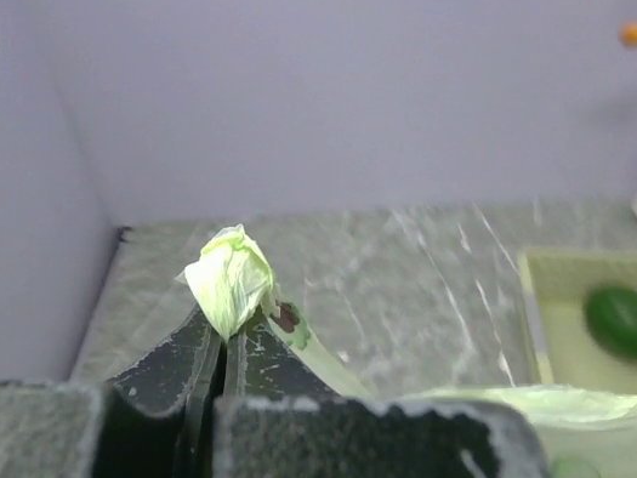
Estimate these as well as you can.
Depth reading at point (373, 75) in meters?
0.691 m
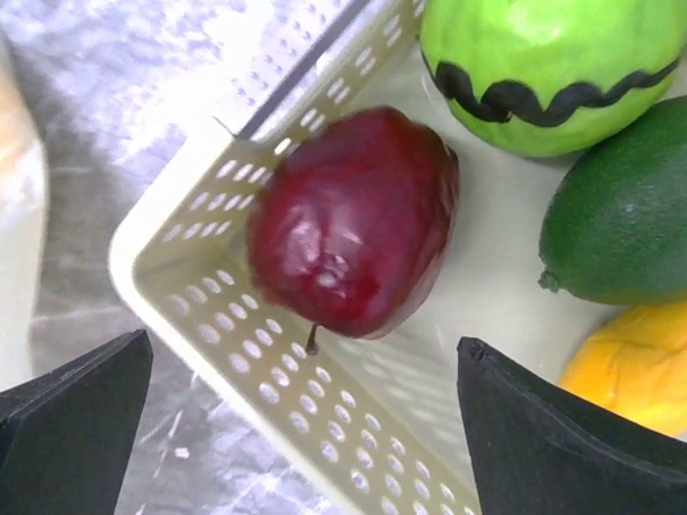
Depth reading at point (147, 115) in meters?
0.263 m
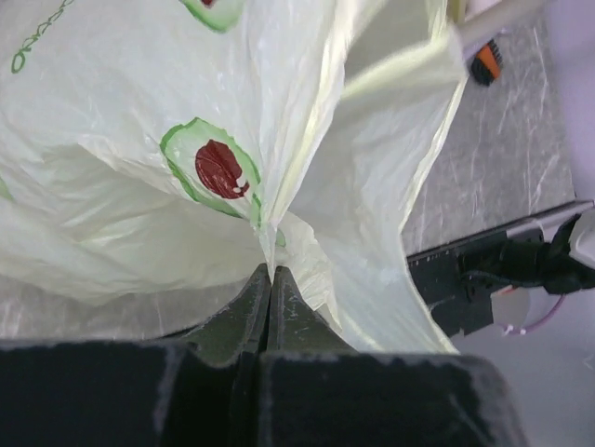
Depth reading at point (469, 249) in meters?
0.576 m
